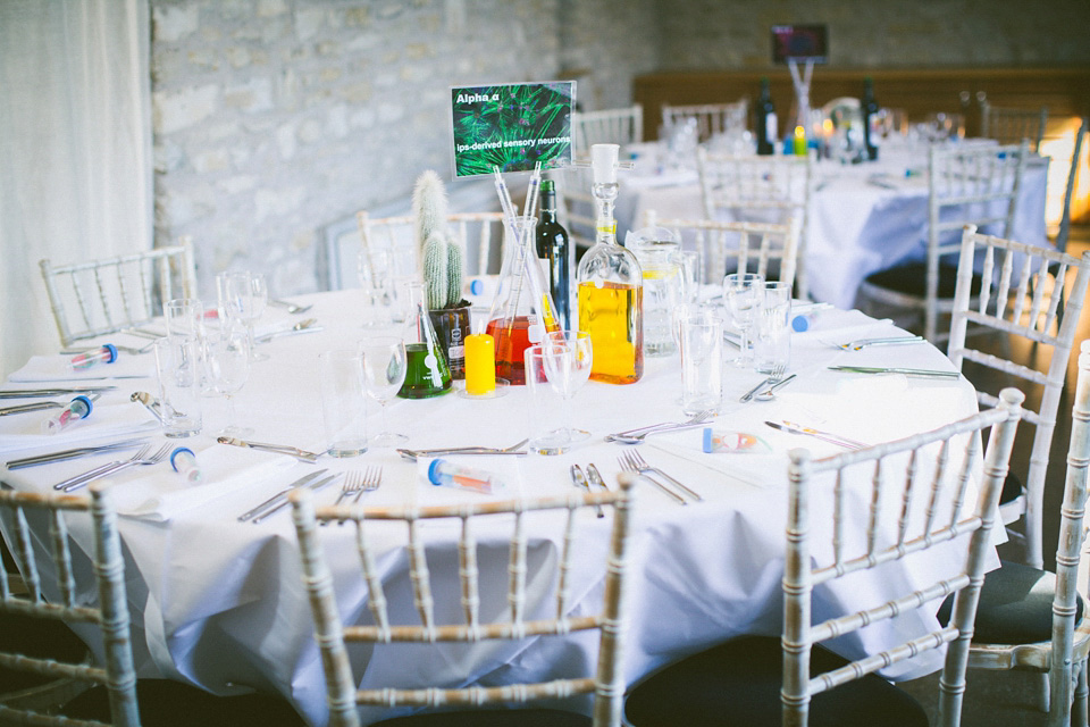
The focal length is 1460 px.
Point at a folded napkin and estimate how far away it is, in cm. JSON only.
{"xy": [198, 494], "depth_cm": 198.6}
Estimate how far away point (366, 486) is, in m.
2.020
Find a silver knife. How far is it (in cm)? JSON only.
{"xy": [897, 370], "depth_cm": 237.8}
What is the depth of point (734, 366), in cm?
246.6
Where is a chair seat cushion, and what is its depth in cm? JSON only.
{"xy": [1014, 606], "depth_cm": 220.9}
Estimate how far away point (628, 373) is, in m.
2.364
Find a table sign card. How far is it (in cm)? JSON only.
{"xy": [512, 126], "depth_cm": 235.9}
